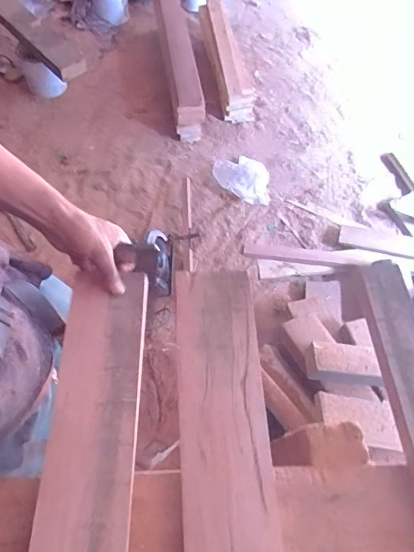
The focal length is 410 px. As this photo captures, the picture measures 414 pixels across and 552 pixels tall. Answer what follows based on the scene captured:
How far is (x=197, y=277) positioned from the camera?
55.5 cm

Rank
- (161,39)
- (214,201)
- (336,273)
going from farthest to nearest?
(161,39) → (214,201) → (336,273)

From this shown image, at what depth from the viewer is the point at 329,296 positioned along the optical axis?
1.286 meters

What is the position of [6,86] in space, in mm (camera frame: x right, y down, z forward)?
(-845, -791, 1683)

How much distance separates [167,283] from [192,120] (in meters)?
0.618

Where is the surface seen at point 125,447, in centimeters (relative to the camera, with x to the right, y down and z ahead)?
(-9.5, 19.7, 44.7)

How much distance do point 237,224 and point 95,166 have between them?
0.590m

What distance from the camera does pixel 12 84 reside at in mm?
1685

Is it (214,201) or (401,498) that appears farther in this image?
(214,201)

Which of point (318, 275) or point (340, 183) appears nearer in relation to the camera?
point (318, 275)

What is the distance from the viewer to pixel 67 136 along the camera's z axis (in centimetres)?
162.9

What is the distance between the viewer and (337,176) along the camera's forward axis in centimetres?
155.0

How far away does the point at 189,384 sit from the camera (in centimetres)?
49.1

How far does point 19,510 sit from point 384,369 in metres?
0.464

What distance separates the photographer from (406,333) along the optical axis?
1.774ft

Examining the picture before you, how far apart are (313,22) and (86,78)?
108.9 centimetres

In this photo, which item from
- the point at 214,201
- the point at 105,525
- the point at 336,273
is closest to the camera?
the point at 105,525

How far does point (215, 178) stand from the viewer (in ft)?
4.981

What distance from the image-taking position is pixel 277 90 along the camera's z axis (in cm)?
173.1

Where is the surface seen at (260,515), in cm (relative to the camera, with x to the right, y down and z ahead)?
(5.6, 25.6, 42.8)

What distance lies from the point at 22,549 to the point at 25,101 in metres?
1.729

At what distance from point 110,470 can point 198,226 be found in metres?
1.114

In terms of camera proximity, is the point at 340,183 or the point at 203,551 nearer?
the point at 203,551
